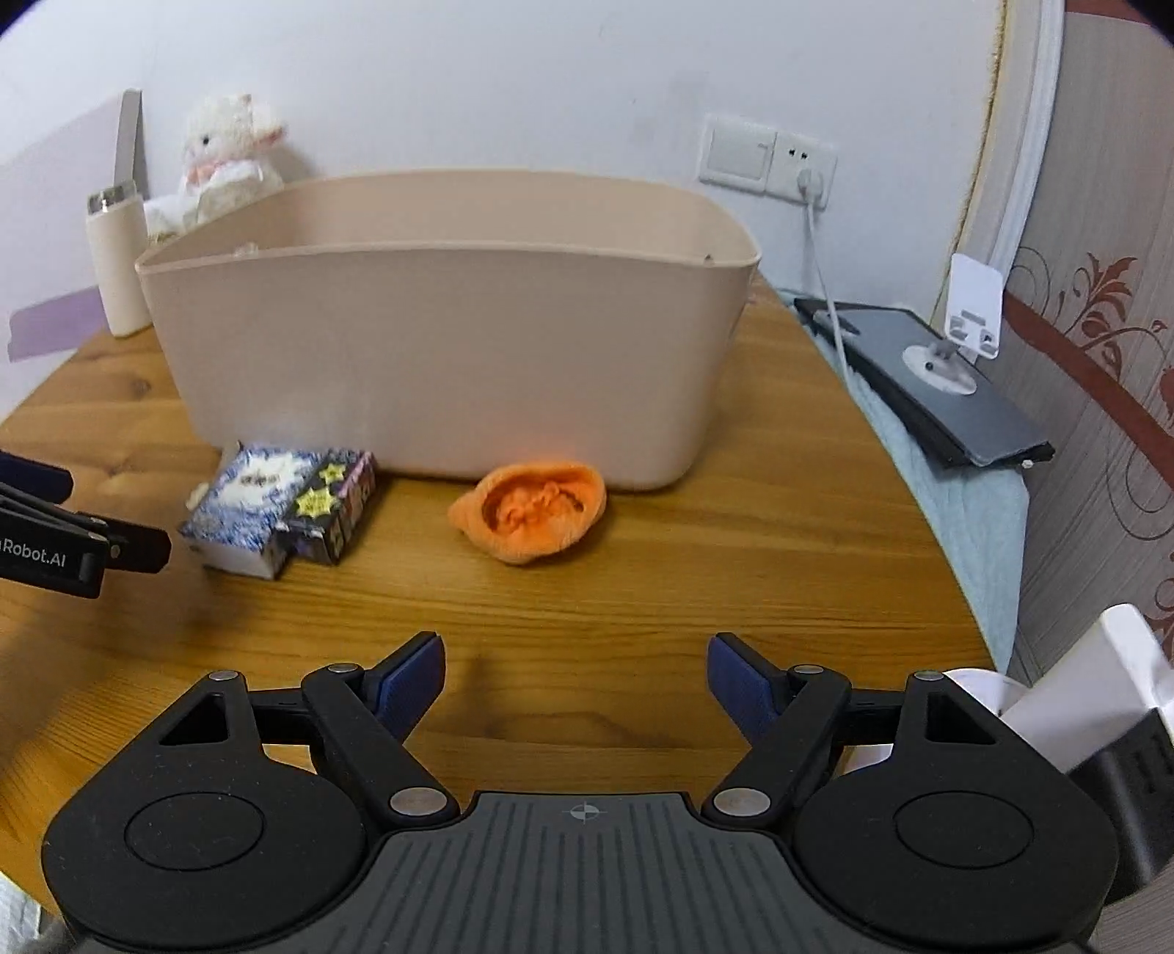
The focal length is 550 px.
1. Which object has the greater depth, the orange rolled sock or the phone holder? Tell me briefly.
The phone holder, it's more distant.
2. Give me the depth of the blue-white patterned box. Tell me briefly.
The blue-white patterned box sits about 20.6 centimeters away.
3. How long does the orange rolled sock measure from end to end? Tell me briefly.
Maybe 6.1 centimeters.
